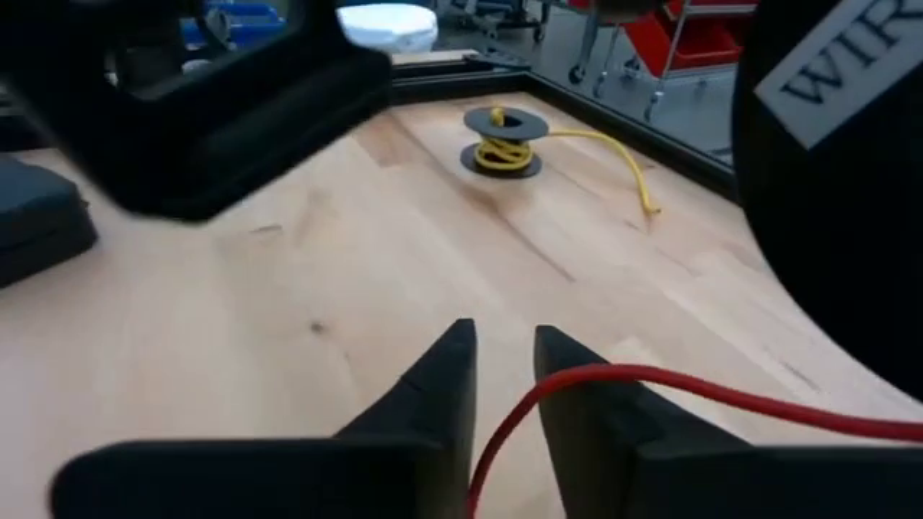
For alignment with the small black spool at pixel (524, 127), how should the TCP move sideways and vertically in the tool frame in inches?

right: 1.4, up: 1.0

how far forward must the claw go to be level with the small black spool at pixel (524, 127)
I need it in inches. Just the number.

11.2

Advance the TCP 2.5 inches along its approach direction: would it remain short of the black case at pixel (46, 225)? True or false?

true

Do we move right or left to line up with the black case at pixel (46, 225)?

left

